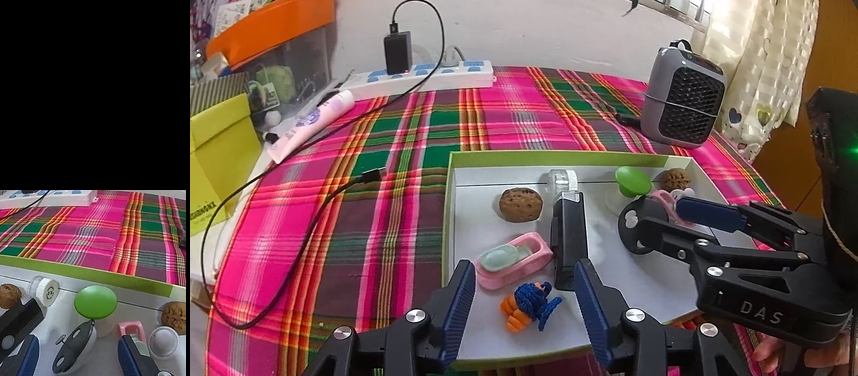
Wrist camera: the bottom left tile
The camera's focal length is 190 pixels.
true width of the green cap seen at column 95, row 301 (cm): 3
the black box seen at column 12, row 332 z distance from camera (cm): 15
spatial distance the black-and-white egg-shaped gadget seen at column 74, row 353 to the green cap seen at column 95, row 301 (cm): 4
